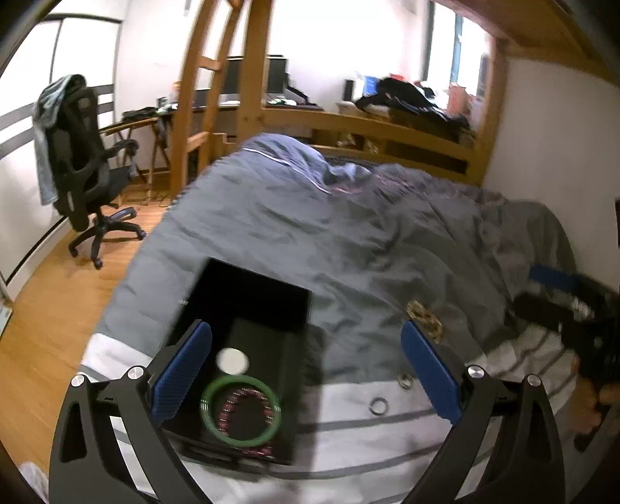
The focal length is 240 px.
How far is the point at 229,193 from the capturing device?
0.41m

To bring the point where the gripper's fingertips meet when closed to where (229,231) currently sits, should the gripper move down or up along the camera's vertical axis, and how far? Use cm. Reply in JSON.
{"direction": "up", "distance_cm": 7.7}

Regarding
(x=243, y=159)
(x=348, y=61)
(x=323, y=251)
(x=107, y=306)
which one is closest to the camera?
(x=107, y=306)

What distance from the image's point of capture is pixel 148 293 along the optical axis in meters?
0.23

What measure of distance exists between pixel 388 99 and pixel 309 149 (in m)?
0.60

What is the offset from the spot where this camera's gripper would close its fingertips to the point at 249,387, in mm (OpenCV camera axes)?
(-57, 93, 78)

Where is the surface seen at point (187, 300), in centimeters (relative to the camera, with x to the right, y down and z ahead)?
(-10.5, 3.7, 18.8)

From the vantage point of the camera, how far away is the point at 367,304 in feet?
1.01

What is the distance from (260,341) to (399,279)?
0.22 meters

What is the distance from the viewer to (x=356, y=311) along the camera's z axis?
0.30 metres

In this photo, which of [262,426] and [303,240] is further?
[303,240]

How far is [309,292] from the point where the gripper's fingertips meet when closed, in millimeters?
117

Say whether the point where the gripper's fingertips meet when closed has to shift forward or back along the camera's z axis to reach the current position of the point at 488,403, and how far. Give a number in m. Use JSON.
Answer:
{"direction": "back", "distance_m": 0.083}

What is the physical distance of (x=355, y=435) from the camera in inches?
7.16

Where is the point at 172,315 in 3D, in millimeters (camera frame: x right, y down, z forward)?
(-150, 63, 229)

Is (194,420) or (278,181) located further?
(278,181)

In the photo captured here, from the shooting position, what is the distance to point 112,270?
998 millimetres

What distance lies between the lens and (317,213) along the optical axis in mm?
485

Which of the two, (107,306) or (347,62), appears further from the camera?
(347,62)

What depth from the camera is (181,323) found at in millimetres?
179

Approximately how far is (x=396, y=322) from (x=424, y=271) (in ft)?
0.42

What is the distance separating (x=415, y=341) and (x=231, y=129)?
202.5 centimetres

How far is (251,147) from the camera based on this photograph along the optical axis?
547 mm

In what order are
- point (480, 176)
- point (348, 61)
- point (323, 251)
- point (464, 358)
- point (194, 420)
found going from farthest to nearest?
point (348, 61), point (480, 176), point (323, 251), point (464, 358), point (194, 420)

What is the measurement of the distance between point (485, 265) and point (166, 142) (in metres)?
1.92

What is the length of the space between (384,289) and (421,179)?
1.807ft

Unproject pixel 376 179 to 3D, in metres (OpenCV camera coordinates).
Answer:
(0.175, -0.202, 0.573)
